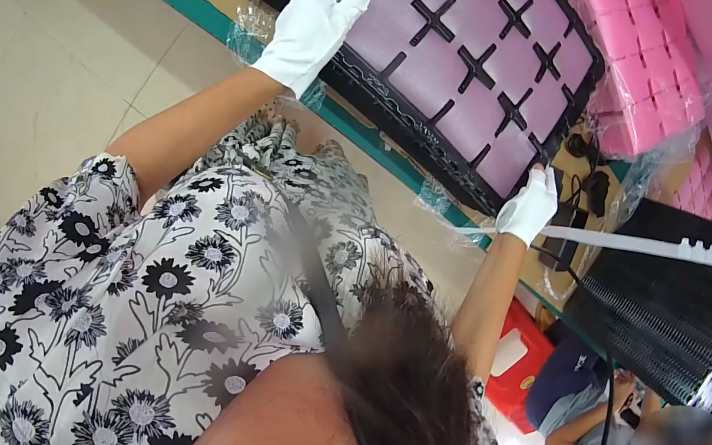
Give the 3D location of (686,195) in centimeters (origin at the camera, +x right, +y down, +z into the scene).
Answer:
(105.3, -6.2, 78.5)

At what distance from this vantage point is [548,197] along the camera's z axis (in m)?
0.416

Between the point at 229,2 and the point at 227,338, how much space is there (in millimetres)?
504

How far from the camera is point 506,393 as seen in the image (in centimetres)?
122.5

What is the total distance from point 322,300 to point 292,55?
0.715ft

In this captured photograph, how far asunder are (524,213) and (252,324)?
360 millimetres

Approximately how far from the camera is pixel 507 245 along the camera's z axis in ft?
1.367

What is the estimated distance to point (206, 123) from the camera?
30.1cm

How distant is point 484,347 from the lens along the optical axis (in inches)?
15.61

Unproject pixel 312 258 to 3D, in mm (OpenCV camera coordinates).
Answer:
(-29, 24, 240)

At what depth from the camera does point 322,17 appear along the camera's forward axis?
293 mm

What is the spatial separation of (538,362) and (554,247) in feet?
2.823

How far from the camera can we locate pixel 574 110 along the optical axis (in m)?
0.476

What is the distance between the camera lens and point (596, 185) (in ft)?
2.105

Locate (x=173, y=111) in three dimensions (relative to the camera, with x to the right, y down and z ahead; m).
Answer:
(-0.165, -0.098, 0.287)

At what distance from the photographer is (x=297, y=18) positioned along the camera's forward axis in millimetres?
300
